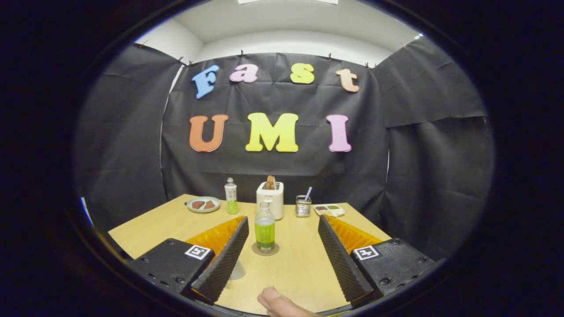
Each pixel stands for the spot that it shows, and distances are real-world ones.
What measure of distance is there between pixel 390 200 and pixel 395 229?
27.7cm

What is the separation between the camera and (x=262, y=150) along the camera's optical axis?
0.944m

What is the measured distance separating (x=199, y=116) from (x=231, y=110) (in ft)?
0.929

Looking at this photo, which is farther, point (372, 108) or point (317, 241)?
point (372, 108)

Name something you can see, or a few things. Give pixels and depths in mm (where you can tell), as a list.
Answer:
- white toaster (270, 198): 640 mm
- clear bottle (265, 229)
- wooden table (299, 268)
- small tray (329, 210): 725 mm
- wire holder (303, 206)
- round coaster (272, 252): 382 mm

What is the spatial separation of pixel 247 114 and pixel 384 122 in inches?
42.39

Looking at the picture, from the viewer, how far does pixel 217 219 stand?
1.934 feet

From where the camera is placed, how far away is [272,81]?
94.0 centimetres

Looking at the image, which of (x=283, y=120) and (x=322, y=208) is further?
(x=283, y=120)

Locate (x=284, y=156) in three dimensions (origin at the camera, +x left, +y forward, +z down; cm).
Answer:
(0.8, 94.7, -4.0)

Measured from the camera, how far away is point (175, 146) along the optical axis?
890 mm

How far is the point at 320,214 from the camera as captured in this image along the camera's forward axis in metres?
0.678

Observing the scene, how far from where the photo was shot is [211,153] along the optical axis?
0.920 metres

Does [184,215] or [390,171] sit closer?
[184,215]

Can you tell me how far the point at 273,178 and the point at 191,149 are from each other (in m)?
0.712

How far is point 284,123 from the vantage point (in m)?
0.954

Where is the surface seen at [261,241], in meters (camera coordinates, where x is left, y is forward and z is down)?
(0.078, 0.386, 0.300)

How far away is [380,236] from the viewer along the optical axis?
391mm
